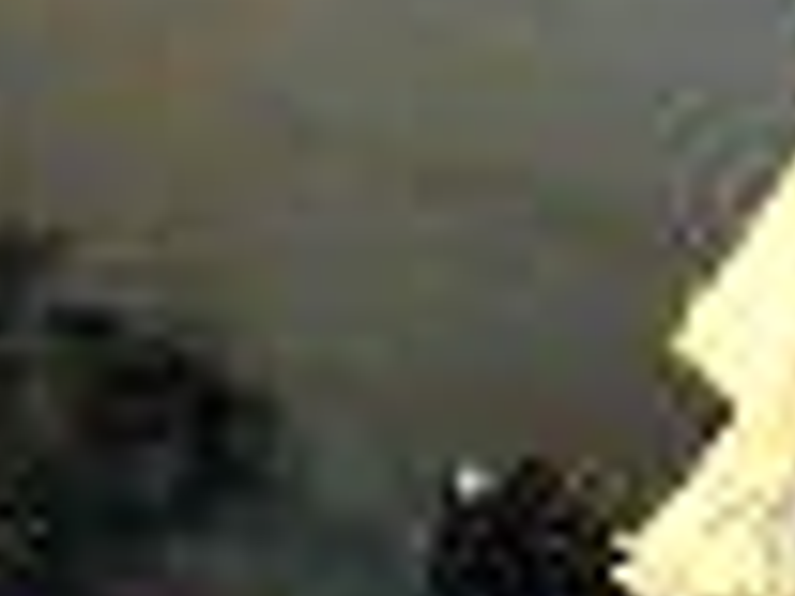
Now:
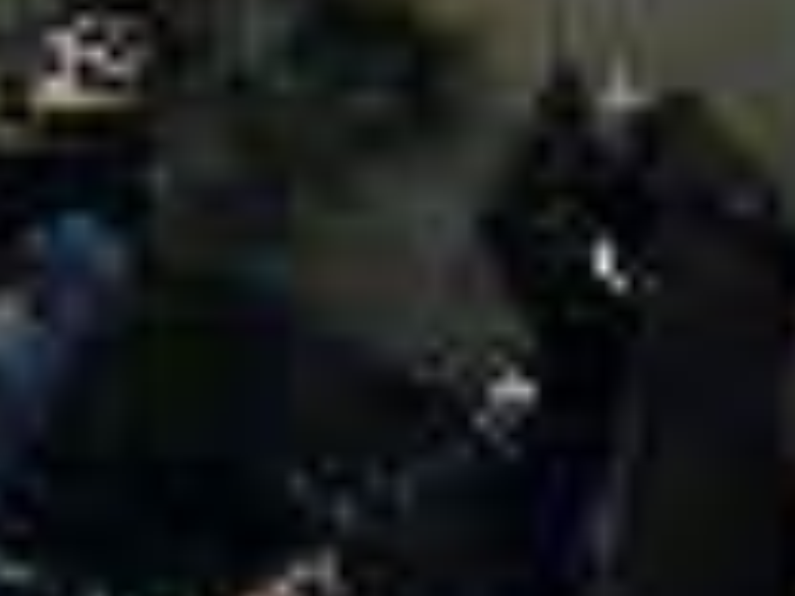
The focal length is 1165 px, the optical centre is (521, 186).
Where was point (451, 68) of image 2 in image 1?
[243, 426]
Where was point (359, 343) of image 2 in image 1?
out of view
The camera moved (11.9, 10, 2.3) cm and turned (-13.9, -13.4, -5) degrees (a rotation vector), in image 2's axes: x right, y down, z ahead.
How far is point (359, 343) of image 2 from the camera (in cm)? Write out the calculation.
Match in image 1: out of view, so can't triangulate
Estimated depth ≈ 271.2 cm
